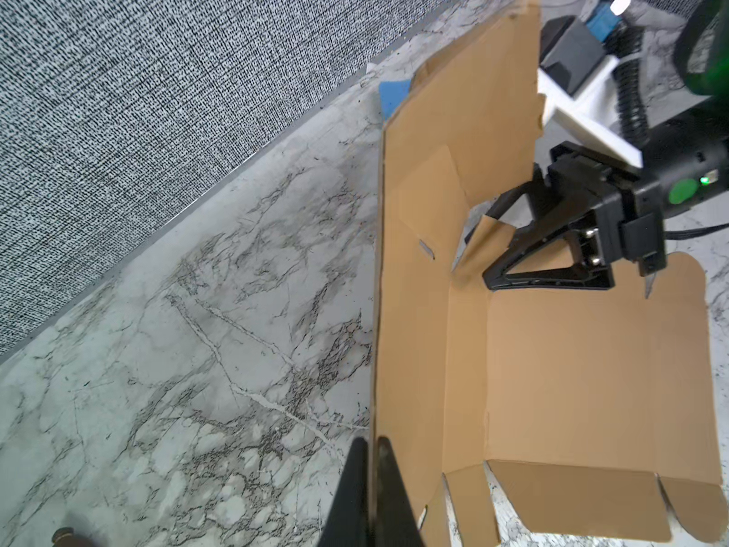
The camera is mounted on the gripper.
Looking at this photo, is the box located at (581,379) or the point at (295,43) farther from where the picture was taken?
The point at (295,43) is further.
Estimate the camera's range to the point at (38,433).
Around 368 millimetres.
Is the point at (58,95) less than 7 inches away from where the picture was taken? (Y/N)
N.
